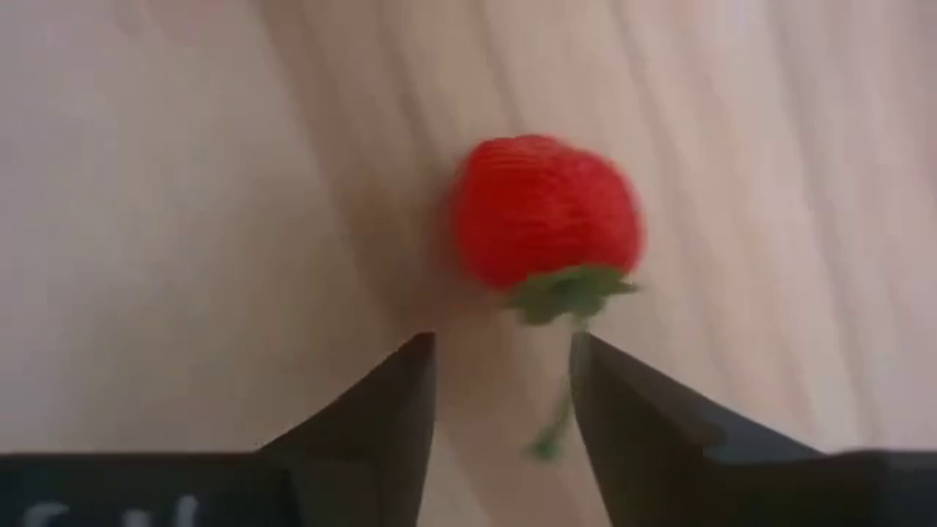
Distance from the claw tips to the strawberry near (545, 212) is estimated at 3.3 cm.
